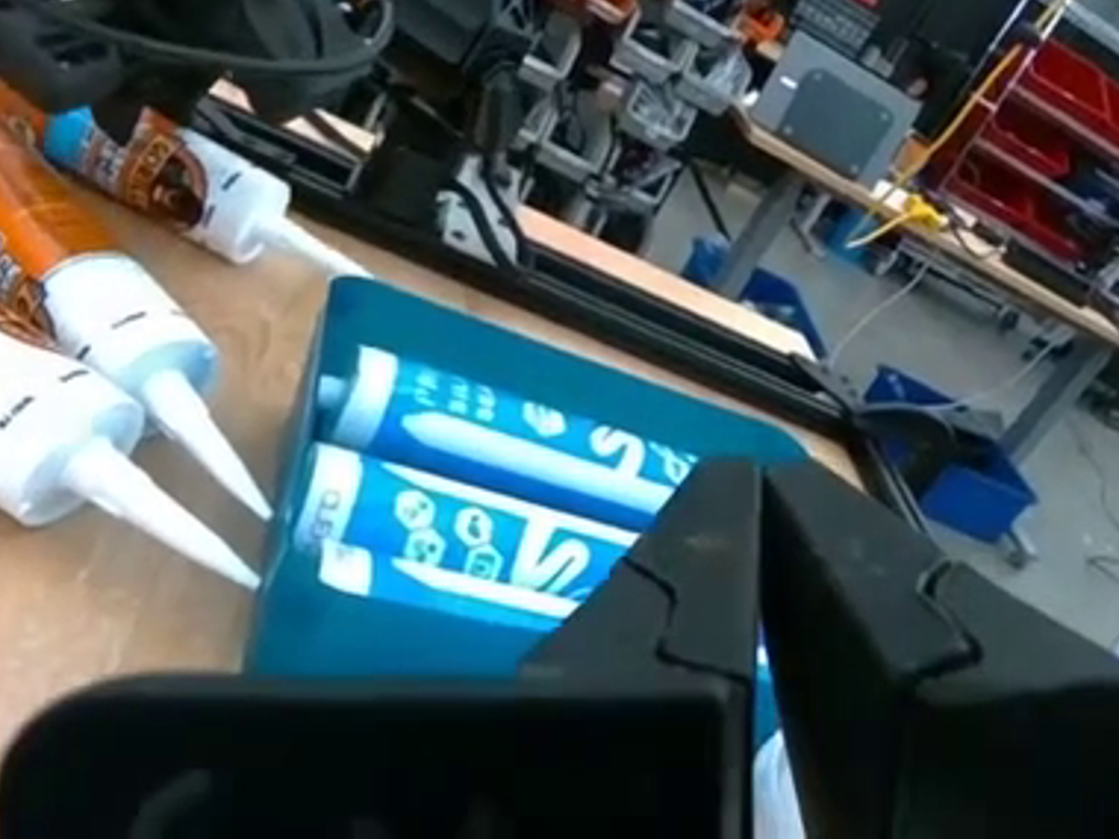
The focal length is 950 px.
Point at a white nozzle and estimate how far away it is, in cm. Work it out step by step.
Position in the image: (104, 475)
Edges: (75, 457), (236, 554)
Size in the image = sqrt((236 - 75)**2 + (554 - 457)**2) = 188 px
Physical size ~ 5.8 cm
Depth = focal length * physical size / size in the image = 950 * 5.8 / 188 = 29.3 cm
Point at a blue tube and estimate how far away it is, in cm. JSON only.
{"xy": [410, 413], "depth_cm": 38.4}
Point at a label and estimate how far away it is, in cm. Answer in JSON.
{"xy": [13, 222], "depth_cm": 36.0}
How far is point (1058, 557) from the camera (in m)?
2.962
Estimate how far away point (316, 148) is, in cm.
61.0
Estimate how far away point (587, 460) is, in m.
0.419
